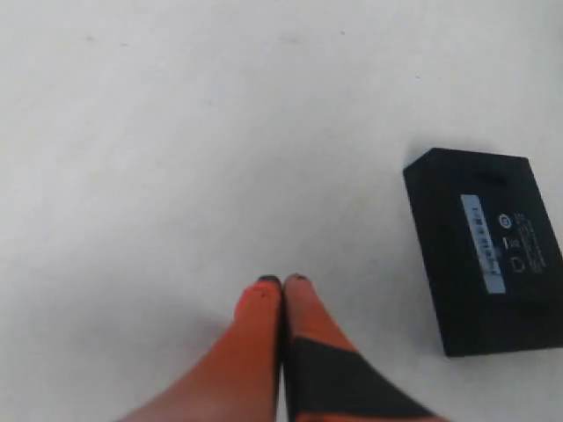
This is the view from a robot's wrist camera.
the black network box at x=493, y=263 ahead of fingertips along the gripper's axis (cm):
4.6
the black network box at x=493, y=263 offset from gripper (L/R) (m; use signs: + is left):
-0.080
